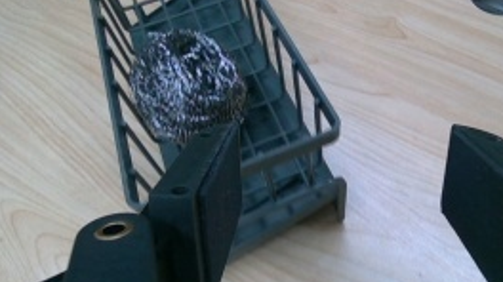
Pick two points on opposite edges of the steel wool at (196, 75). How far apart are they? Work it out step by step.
Physical size ≈ 5.7 cm
Endpoints: (133, 101), (232, 61)
Apparent size = √((232 - 133)² + (101 - 61)²) = 107 px
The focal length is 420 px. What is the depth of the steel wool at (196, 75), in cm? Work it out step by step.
Distance = focal length × physical size / apparent size = 420 × 5.7 / 107 = 22.4 cm
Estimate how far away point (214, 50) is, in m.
0.223
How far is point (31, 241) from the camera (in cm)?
26.5
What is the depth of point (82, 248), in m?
0.064
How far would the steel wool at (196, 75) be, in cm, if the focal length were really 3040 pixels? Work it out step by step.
Distance = focal length × physical size / apparent size = 3040 × 5.7 / 107 = 161.9 cm
